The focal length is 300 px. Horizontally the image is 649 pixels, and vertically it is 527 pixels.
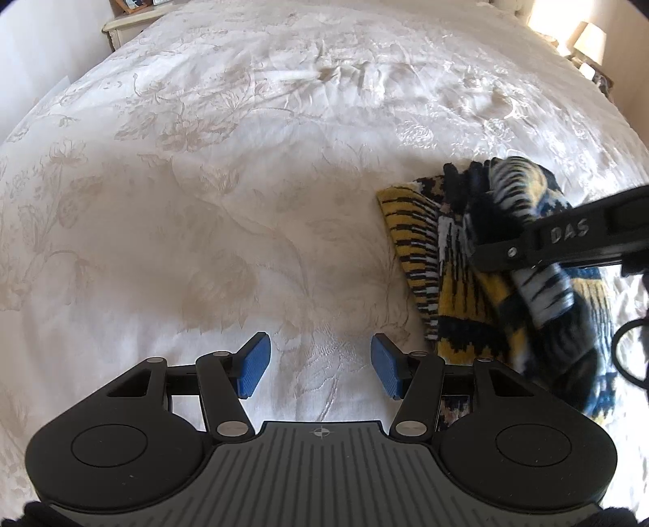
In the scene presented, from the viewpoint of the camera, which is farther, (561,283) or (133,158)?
(133,158)

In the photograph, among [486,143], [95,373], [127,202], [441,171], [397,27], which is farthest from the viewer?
[397,27]

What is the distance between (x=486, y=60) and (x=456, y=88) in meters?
0.331

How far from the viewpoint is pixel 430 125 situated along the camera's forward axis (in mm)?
327

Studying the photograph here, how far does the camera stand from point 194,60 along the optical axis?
36.4 centimetres

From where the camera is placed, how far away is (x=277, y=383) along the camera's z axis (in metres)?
0.180

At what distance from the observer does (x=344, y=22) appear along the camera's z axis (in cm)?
51.9

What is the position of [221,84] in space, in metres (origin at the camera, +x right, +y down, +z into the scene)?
(-0.132, -0.248, 0.329)

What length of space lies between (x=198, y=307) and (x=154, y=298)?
0.035 meters

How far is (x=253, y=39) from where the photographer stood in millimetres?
417

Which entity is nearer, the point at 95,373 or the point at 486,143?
the point at 95,373

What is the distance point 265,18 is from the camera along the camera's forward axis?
498mm

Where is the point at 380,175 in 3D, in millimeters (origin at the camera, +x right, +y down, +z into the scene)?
(56, -90, 270)

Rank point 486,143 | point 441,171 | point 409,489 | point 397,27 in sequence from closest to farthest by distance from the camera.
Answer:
point 409,489 < point 441,171 < point 486,143 < point 397,27

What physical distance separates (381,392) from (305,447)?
14.2 cm

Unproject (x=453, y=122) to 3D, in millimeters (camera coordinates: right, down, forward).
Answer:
(180, -201, 344)

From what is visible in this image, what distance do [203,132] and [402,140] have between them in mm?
215

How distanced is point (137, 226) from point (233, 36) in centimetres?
45.5

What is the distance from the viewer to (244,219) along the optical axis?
0.229m

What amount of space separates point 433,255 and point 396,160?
4.70 inches

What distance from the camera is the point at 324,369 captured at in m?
0.187

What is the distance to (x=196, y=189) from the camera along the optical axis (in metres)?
0.236

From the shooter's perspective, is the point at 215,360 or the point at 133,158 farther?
the point at 133,158
